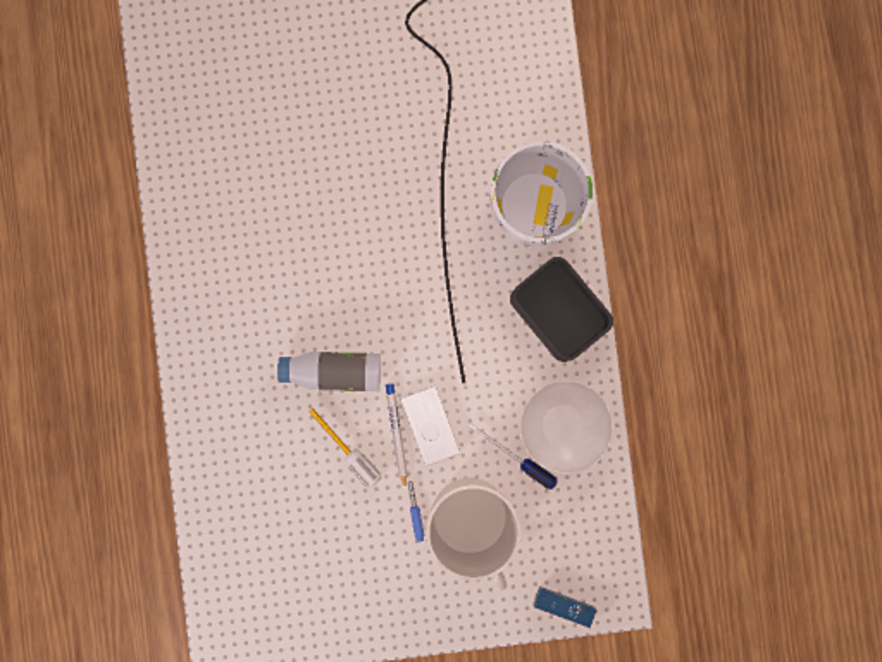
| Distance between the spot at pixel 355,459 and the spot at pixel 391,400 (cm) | 8 |
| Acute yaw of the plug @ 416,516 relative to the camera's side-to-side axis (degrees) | 80 |
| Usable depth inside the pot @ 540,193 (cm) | 9 |
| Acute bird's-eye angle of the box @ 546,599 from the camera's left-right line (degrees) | 20 |
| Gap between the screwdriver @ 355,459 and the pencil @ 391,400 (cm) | 2 |
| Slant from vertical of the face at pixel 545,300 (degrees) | 90 |
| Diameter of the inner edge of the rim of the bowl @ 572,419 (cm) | 10 |
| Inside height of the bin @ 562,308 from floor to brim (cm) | 3 |
